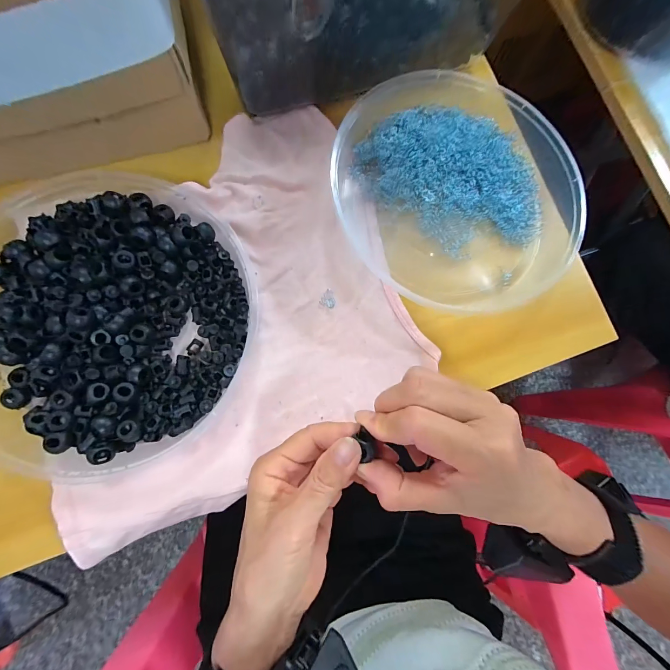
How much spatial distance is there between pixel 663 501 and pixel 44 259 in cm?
102.2

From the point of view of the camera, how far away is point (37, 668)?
63.8cm

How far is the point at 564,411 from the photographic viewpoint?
0.696 m

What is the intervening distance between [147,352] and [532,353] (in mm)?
349

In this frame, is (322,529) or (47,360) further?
(47,360)

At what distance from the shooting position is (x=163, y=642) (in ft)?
1.064

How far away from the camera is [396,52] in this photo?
280mm

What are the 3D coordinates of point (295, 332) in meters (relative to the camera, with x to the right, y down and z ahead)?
(-0.035, -0.003, 0.277)

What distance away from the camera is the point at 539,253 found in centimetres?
30.3

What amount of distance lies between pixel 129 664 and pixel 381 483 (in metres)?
0.352

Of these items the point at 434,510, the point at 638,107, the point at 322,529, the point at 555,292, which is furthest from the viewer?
the point at 638,107

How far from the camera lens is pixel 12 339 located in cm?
23.3

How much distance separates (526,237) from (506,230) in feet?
0.070

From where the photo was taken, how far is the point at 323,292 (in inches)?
11.26

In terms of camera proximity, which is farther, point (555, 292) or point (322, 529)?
point (555, 292)

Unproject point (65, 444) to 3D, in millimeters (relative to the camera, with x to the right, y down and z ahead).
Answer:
(-203, 83, 231)

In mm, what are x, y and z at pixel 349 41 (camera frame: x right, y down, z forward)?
(12, -246, 257)

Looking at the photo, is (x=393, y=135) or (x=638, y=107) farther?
(x=638, y=107)

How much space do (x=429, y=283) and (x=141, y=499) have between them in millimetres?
312

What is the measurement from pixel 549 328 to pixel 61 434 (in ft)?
1.391

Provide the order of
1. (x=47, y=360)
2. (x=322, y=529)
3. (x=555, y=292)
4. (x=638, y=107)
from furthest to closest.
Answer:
(x=638, y=107) > (x=555, y=292) > (x=47, y=360) > (x=322, y=529)

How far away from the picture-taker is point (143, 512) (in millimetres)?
251

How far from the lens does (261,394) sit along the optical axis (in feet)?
0.883
